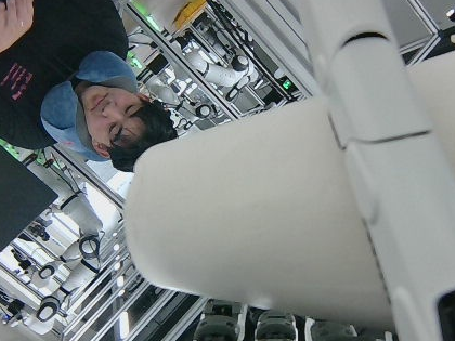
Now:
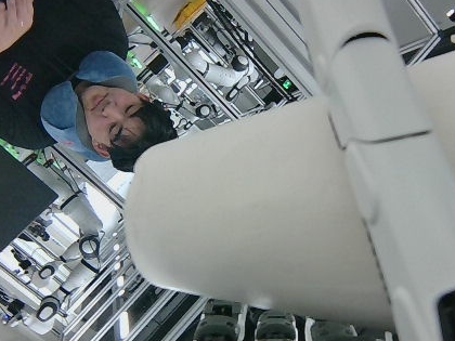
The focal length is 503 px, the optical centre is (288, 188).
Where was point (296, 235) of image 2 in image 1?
moved
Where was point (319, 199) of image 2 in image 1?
moved
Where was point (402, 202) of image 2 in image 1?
moved
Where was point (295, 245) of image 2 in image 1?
moved
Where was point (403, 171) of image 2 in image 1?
moved
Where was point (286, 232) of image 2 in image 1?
moved
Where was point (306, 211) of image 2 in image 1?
moved
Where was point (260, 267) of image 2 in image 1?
moved
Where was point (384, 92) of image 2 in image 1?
moved
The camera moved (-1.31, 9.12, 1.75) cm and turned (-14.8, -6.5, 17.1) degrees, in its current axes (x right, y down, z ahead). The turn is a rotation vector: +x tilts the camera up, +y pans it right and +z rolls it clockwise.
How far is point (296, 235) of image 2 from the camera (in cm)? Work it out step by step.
Same point in image 1: it moved, so can't triangulate
Depth by eye ≈ 11.0 cm
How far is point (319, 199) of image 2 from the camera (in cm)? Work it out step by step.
Same point in image 1: it moved, so can't triangulate
Depth by eye ≈ 10.7 cm
